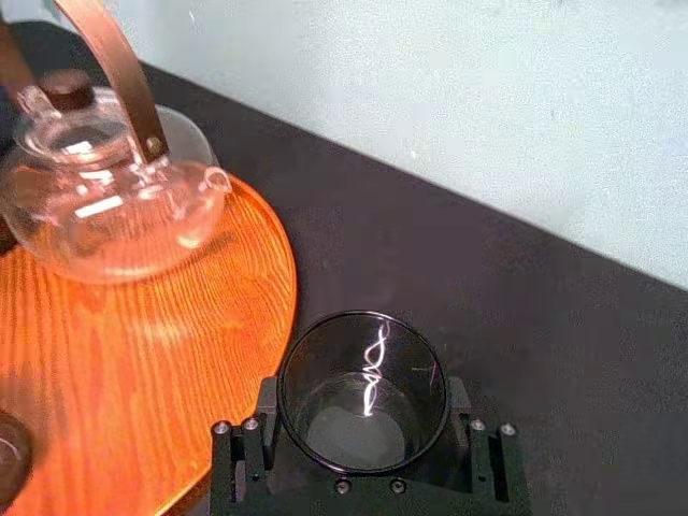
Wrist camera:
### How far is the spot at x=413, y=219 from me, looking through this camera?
The camera sees the spot at x=413, y=219 at a depth of 353 mm.

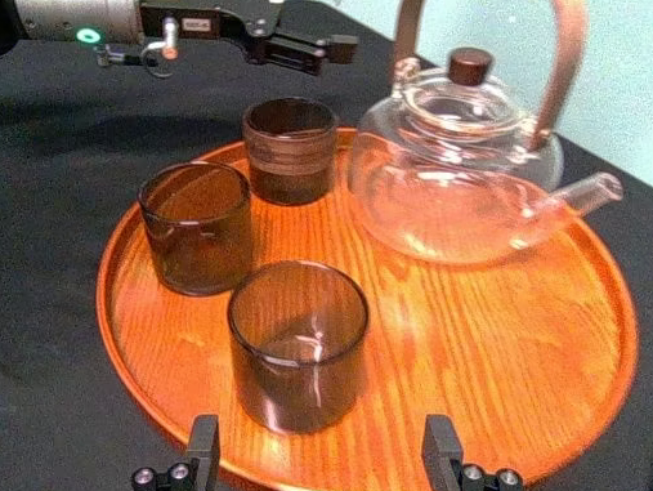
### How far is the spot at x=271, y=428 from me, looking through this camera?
The camera sees the spot at x=271, y=428 at a depth of 245 mm.

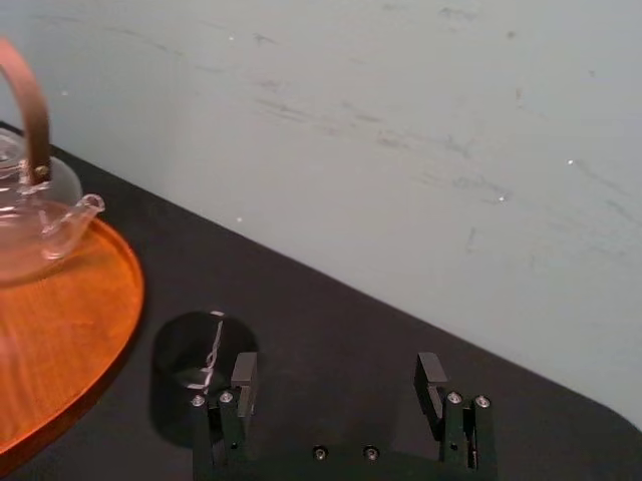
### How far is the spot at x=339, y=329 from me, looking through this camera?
The camera sees the spot at x=339, y=329 at a depth of 392 mm.

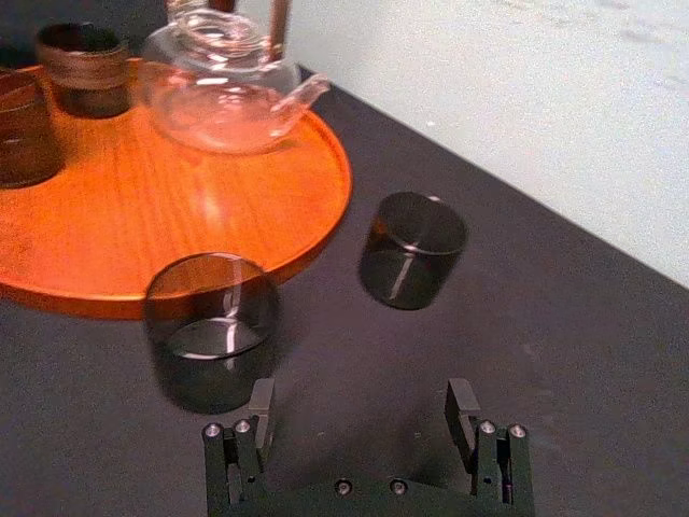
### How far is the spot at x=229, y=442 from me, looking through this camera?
The camera sees the spot at x=229, y=442 at a depth of 150 mm.

